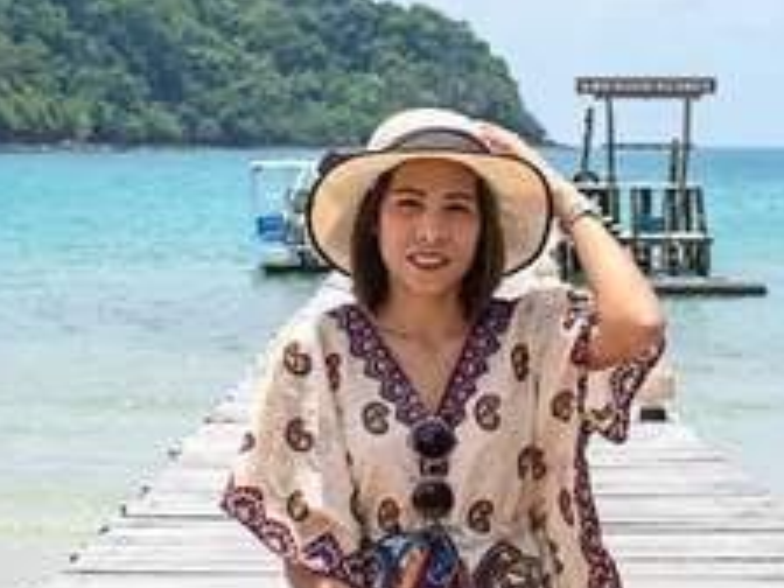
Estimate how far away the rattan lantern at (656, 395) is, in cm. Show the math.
Opposite edges: (666, 362), (650, 422)
Actual span ≈ 30.3 cm
Span in pixels = √((666 - 650)² + (422 - 362)²) = 62 px
Focal length ≈ 2290 px
Depth = focal length × actual span / span in pixels = 2290 × 30.3 / 62 = 1119.1 cm
